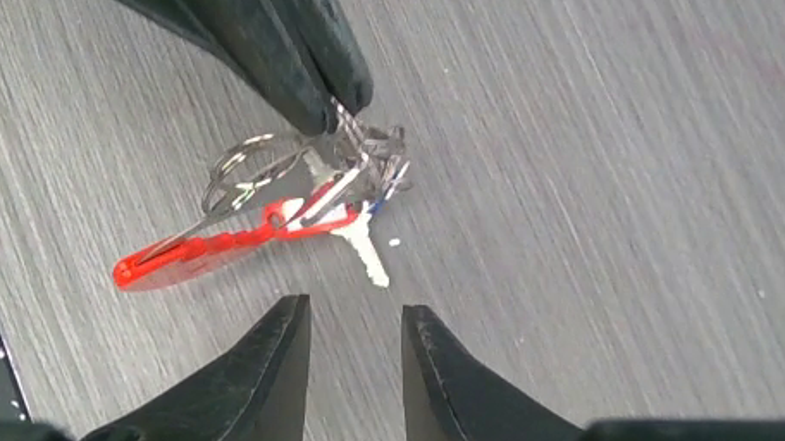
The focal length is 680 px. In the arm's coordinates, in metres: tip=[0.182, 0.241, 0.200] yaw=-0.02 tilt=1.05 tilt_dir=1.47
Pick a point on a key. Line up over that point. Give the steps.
Key: at (355, 233)
Where the gripper would land: (305, 338)
Gap right in the picture ~ 0.023 m
Gap up in the picture ~ 0.052 m
Picture right, in the arm's axes = (cos(yaw), sin(yaw)) = (cos(-0.02), sin(-0.02)) = (1.000, -0.020)
Picture up, in the arm's axes = (-sin(yaw), cos(yaw)) = (0.020, 1.000)
Move = gap right * picture right + gap up * picture up = 0.023 * (1.000, -0.020) + 0.052 * (0.020, 1.000) = (0.024, 0.052) m
New position = tip + move = (0.182, 0.241) + (0.024, 0.052) = (0.206, 0.293) m
Distance to move = sqrt(0.024**2 + 0.052**2) = 0.057 m
Lined up already (within 0.02 m)? 0.057 >= 0.02, so no
